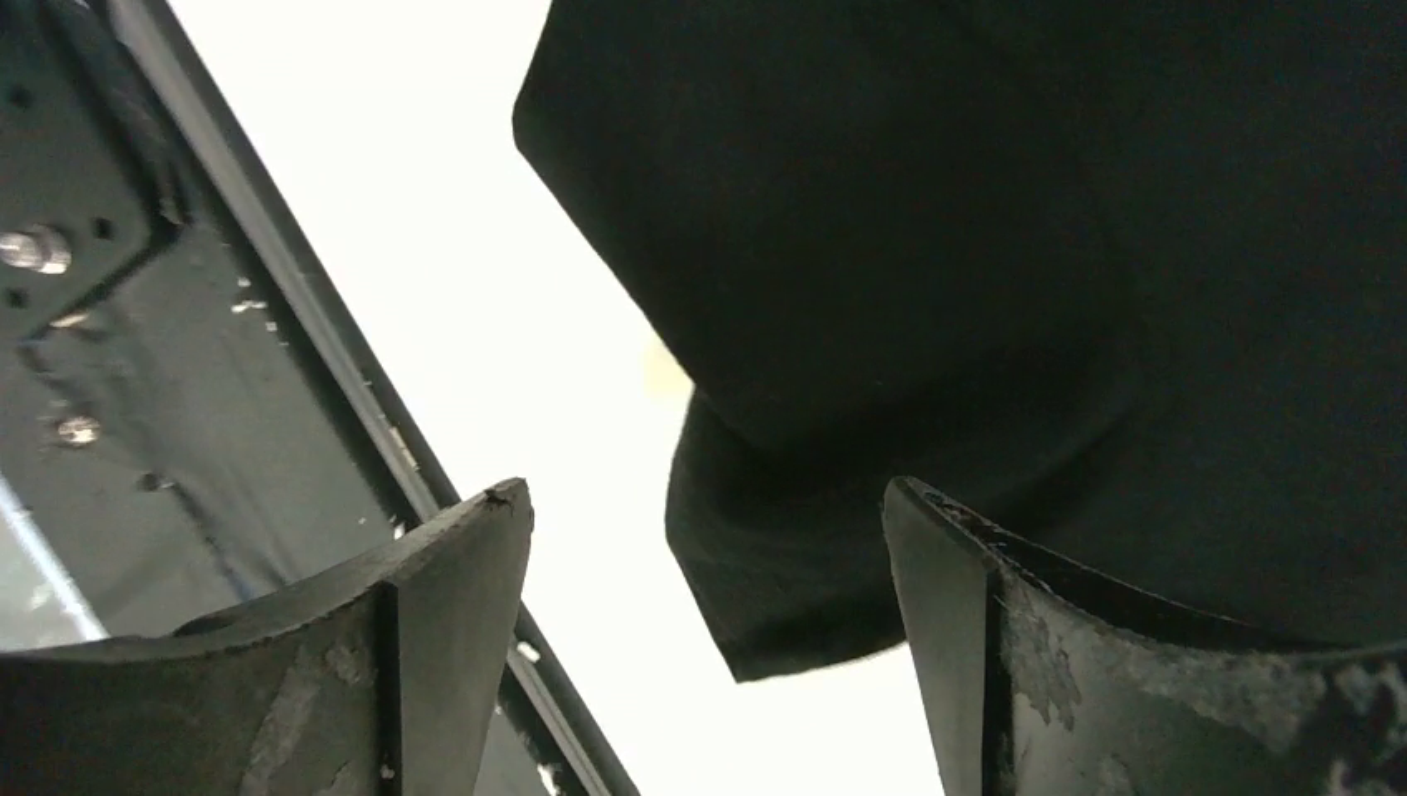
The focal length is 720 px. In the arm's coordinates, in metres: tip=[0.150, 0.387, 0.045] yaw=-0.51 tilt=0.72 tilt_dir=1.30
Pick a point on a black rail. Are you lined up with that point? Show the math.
Black rail: at (296, 286)
Spot straight below the gripper: (736, 453)
Gap right in the image ≈ -0.126 m
Gap up in the image ≈ 0.043 m
Image right, in the arm's axes = (cos(yaw), sin(yaw)) = (cos(-0.51), sin(-0.51)) = (0.873, -0.488)
Image up, in the arm's axes = (-sin(yaw), cos(yaw)) = (0.488, 0.873)
Move = gap right × image right + gap up × image up = -0.126 × (0.873, -0.488) + 0.043 × (0.488, 0.873) = (-0.089, 0.099) m
New position = tip + move = (0.150, 0.387) + (-0.089, 0.099) = (0.061, 0.486) m
Length of the move = √((-0.089)² + 0.099²) = 0.133 m
Lined up (within 0.02 m)? 0.133 ≥ 0.02, so no
